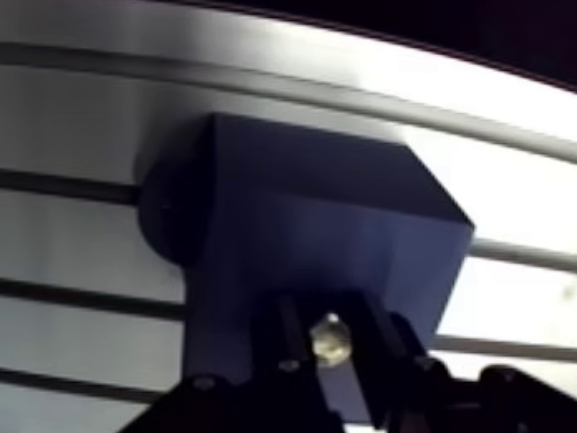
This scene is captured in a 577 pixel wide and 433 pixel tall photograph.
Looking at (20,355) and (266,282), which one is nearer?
(266,282)

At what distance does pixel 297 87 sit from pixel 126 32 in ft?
0.210

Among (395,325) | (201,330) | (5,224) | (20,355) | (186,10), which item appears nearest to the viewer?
(395,325)

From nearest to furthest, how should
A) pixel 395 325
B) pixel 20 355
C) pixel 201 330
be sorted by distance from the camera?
pixel 395 325
pixel 201 330
pixel 20 355

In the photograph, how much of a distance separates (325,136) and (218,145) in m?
0.046

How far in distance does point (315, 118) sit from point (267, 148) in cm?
3.8

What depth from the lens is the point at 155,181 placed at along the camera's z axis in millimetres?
227

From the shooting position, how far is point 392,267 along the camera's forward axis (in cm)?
17.8

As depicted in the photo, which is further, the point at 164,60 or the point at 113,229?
the point at 113,229

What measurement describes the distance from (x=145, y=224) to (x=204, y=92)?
0.053 m

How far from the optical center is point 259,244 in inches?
6.72

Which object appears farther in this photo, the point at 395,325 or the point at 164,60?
the point at 164,60

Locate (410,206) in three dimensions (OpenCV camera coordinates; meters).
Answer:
(0.034, -0.003, 0.178)

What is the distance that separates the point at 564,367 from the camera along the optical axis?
0.991ft

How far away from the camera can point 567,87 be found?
238mm

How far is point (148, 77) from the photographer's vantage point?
0.724 ft

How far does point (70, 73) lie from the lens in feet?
0.697

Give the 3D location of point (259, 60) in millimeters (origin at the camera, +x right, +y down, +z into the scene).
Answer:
(-9, -55, 219)

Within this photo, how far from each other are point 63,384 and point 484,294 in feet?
0.646

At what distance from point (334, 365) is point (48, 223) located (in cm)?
12.5

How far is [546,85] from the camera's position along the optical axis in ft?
0.765

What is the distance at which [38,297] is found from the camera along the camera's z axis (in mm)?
252

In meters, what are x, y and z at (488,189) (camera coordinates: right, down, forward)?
(0.081, -0.011, 0.250)
